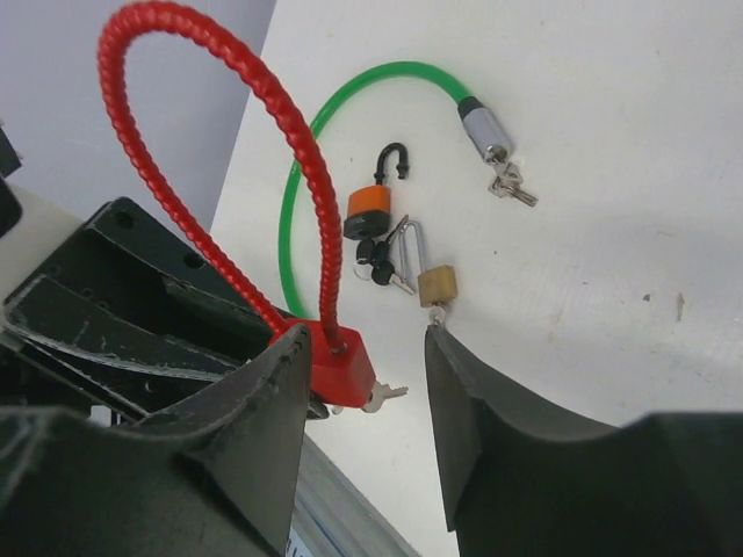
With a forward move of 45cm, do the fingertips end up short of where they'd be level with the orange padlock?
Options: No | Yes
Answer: No
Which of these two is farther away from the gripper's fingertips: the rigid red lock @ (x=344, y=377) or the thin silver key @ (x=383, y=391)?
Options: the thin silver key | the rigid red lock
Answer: the thin silver key
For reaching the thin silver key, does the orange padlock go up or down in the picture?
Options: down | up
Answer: down
